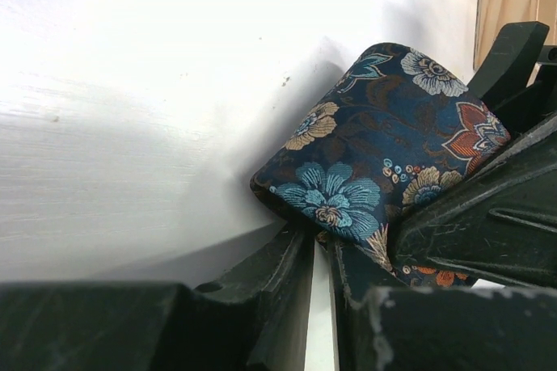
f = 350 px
find the forward offset of the fabric near x=397, y=134 from the fingertips along the gripper's axis
(Unit: centimeters) Number only. -> 0.6
Sighting down the gripper, is the fabric near x=397, y=134 within 4 centimetres of that line? Reply YES or NO. -> NO
